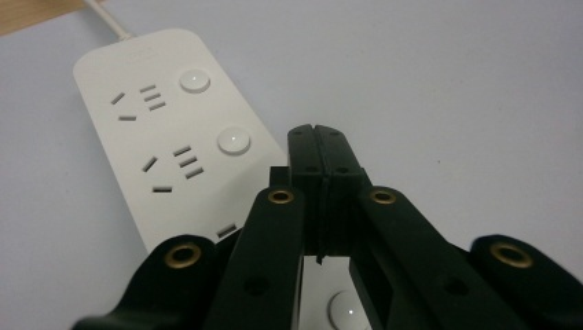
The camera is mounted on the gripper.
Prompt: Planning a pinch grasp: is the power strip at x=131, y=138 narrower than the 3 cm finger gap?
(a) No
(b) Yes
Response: a

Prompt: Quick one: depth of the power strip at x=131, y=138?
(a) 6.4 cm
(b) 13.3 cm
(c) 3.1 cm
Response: b

